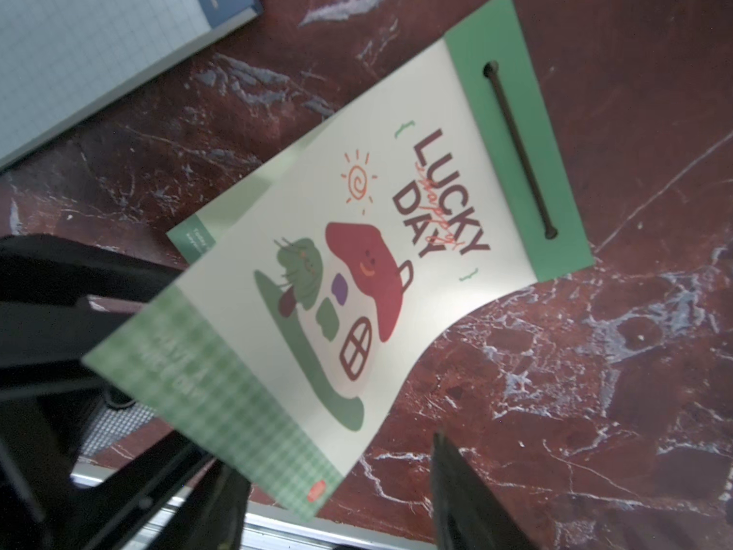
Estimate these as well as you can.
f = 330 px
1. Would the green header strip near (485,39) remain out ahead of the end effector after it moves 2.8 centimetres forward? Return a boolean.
True
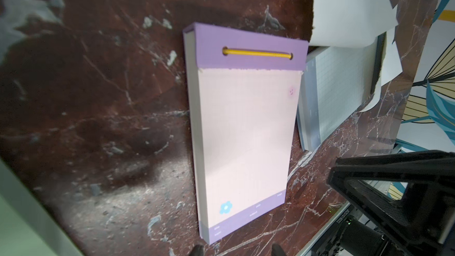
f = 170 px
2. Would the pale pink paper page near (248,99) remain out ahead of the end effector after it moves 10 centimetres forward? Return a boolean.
False
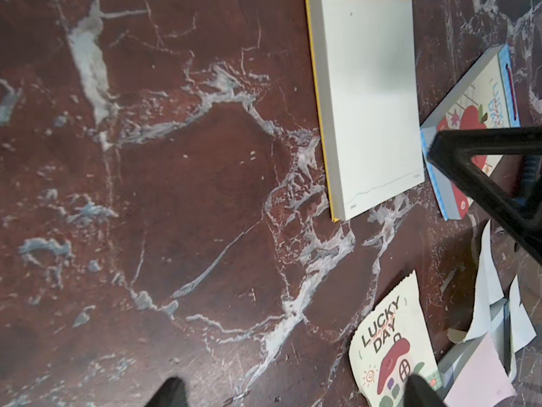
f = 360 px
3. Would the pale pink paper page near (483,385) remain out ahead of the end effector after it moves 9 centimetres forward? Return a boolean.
True
